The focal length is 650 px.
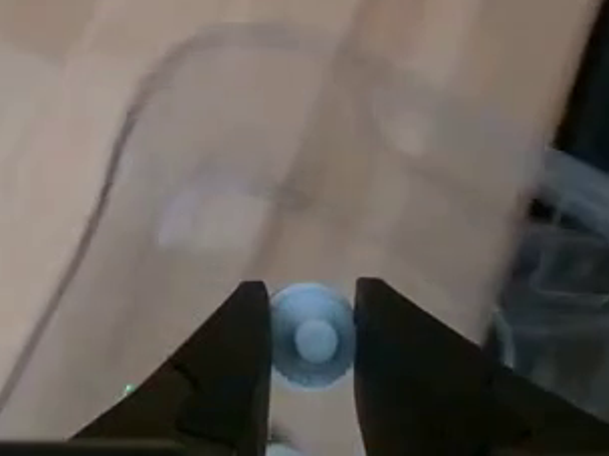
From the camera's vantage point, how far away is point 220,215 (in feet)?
0.801

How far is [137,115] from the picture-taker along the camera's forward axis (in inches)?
9.41

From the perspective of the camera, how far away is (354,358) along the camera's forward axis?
82 millimetres

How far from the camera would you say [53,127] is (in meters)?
0.231

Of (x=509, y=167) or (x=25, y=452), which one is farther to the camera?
(x=509, y=167)

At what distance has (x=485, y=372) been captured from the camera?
0.240 ft

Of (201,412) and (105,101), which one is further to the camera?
(105,101)

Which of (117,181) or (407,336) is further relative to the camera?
(117,181)

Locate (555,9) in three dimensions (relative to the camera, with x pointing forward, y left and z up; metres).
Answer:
(0.288, -0.107, 0.095)

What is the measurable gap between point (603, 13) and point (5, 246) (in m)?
0.267

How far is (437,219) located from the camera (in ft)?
0.875

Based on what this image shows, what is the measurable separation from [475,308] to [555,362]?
0.123ft

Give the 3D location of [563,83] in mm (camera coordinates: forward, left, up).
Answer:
(287, -109, 62)

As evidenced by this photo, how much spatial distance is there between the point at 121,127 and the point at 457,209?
0.136 metres

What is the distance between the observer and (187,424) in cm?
6.0

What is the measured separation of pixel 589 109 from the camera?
0.929 ft

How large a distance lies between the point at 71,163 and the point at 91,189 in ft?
0.040

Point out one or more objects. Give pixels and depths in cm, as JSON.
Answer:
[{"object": "bin", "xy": [181, 131], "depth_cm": 24.3}, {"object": "bottle", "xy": [312, 328], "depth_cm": 9.7}]
